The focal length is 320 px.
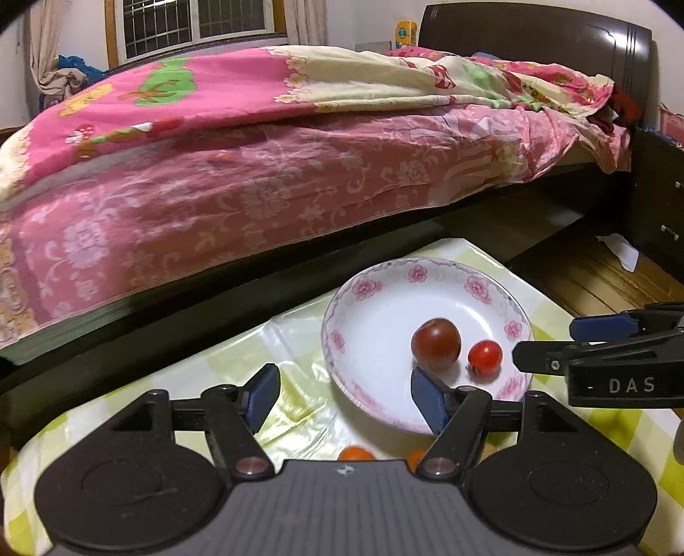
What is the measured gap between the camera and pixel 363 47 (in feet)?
7.095

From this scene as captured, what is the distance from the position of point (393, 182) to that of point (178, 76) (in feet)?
0.900

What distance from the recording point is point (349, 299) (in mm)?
291

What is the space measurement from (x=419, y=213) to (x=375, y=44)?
8.741 feet

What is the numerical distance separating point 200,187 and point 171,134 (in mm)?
58

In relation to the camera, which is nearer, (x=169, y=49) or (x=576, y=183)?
(x=576, y=183)

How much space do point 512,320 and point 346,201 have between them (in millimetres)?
194

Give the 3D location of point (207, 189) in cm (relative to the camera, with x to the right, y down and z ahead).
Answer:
(-11.3, -8.7, 23.3)

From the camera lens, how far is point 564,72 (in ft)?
2.642

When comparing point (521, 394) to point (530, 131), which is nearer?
point (521, 394)

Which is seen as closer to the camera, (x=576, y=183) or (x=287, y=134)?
(x=287, y=134)

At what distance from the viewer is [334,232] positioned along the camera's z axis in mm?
309

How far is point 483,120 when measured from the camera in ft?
1.171

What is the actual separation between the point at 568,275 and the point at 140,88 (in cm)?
106.4

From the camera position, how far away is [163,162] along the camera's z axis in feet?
0.719

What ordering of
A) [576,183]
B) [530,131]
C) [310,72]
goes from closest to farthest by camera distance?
1. [310,72]
2. [530,131]
3. [576,183]

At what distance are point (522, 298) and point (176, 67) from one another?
0.472 metres

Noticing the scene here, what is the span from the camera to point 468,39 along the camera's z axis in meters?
1.369

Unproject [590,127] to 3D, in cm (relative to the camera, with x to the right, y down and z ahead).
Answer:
(65.4, -44.8, 56.9)

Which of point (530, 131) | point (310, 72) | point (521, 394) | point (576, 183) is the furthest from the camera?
point (576, 183)

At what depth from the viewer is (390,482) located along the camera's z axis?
0.056 metres

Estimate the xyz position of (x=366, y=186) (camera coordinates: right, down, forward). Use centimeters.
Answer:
(2.1, -10.9, 30.5)

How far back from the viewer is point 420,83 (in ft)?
1.121
